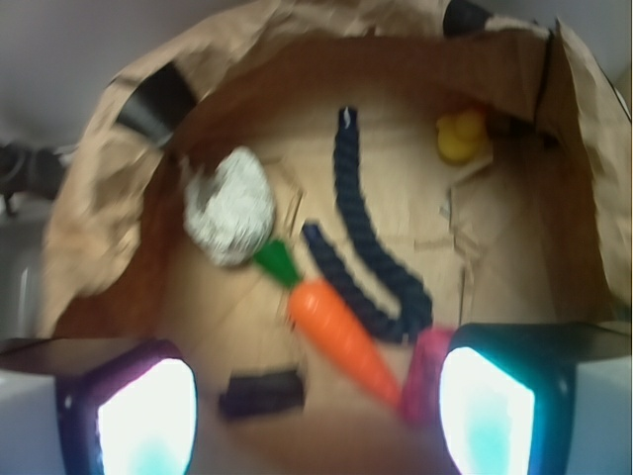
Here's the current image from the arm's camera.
Q: Say the depth of point x=361, y=275.
Options: 77 cm | 21 cm | 40 cm
A: 21 cm
Q: What depth would a depth sensor at the camera report for point x=310, y=133?
Options: 41 cm | 23 cm
A: 23 cm
Q: Point x=404, y=215 and point x=310, y=133: distance?
Options: 9 cm | 6 cm
A: 9 cm
Q: distance from camera to point x=226, y=63?
Options: 15 cm | 64 cm | 8 cm | 32 cm
A: 15 cm
Q: Say how far point x=361, y=275 is from point x=294, y=276.
Options: 4 cm | 9 cm
A: 4 cm
Q: Need depth of point x=294, y=276 from the camera.
Options: 20 cm | 32 cm
A: 20 cm
Q: How far does point x=282, y=353 lie from the point of view of this shot?
Options: 42 cm | 20 cm | 180 cm | 87 cm
A: 20 cm
Q: i need the depth for point x=192, y=338
Options: 8 cm | 21 cm | 13 cm | 35 cm
A: 21 cm
